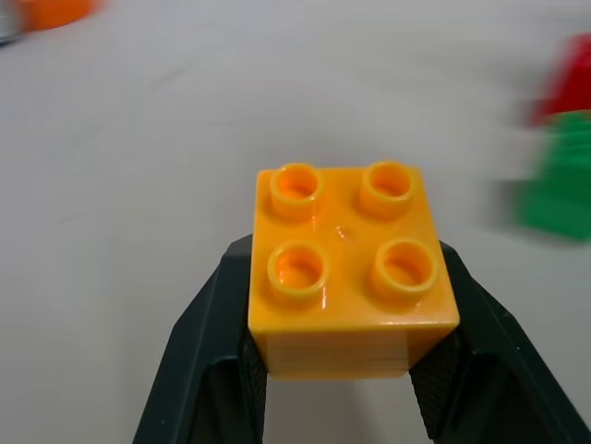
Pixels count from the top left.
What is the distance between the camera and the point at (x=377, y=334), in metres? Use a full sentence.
Measured from the camera, the point at (x=377, y=334) is 0.063 metres away.
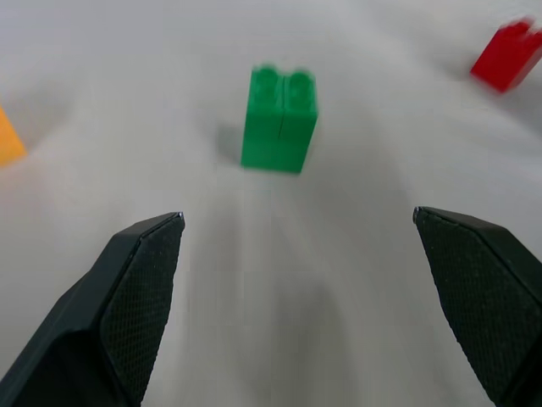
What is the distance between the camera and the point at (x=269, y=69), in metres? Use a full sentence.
Measured from the camera, the point at (x=269, y=69) is 0.154 metres away.
